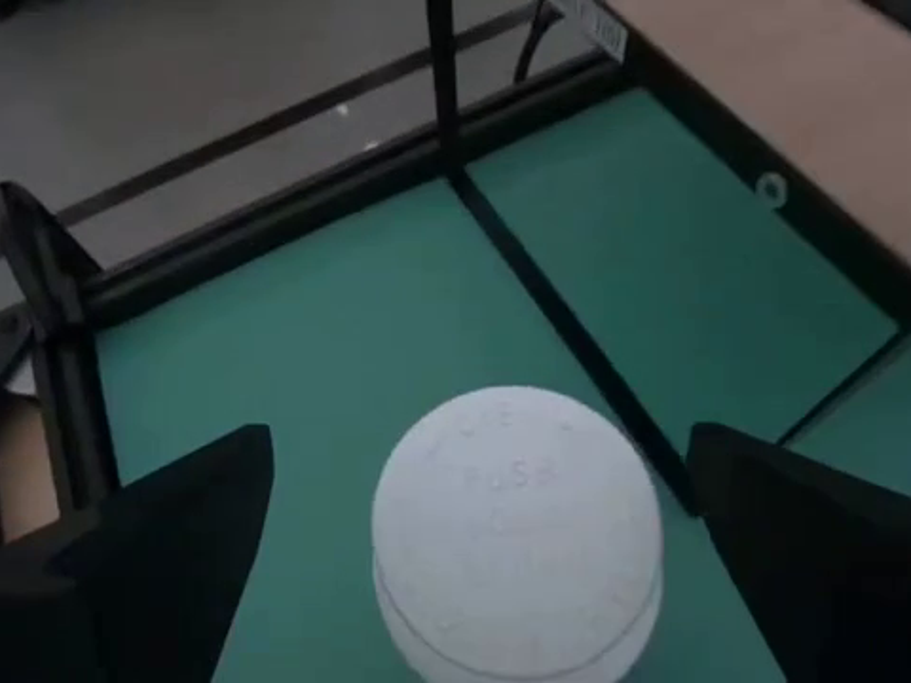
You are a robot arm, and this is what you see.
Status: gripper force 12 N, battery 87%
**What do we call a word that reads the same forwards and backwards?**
A palindrome

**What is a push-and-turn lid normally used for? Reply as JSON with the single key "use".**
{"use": "keeping a container closed so that children can't easily open it"}

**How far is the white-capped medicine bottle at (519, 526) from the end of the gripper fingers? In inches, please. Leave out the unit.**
0.6

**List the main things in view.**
White-capped container, green panels, black frame bars, dark gripper jaws

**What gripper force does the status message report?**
12 N

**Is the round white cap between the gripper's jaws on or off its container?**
On, it looks closed

